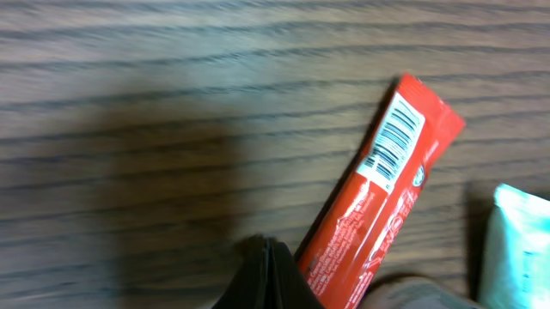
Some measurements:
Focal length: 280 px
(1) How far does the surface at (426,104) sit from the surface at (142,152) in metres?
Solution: 0.101
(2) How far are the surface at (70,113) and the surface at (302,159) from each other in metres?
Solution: 0.072
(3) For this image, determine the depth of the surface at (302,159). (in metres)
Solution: 0.099
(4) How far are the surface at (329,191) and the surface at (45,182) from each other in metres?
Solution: 0.089
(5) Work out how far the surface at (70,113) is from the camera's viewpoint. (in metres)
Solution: 0.079
